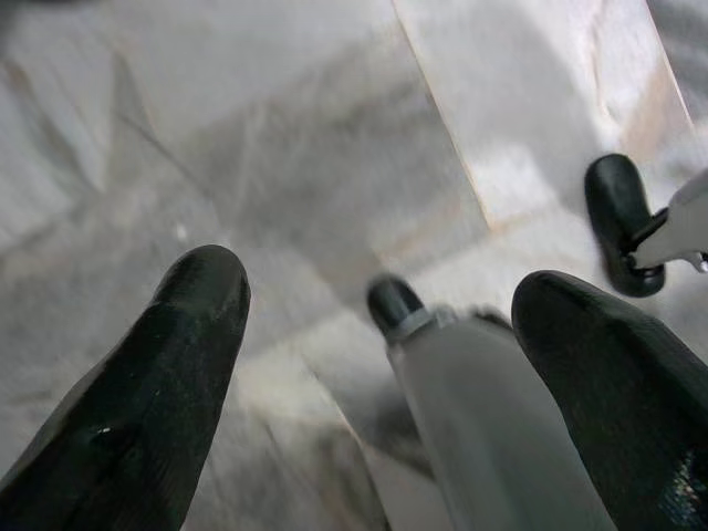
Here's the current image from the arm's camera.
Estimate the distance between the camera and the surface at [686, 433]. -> 58 mm.
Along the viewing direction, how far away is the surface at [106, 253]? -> 644 mm.
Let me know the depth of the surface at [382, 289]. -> 597 mm.
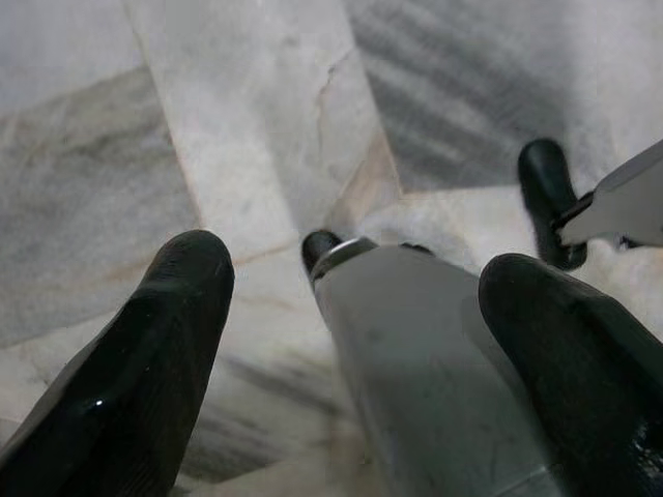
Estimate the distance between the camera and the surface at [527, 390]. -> 84 mm.
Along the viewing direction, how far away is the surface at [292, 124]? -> 599 mm.
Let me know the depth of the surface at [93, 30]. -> 589 mm.
